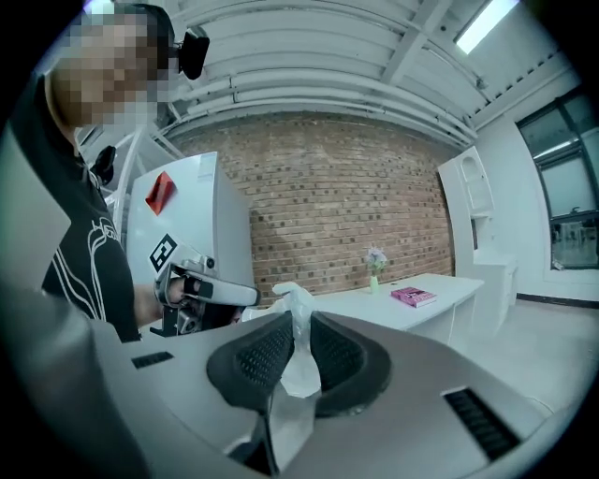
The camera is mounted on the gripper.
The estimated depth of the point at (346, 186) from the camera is 1.21 m.
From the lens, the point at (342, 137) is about 1.26 m away.
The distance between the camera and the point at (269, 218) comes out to 1.14 m.
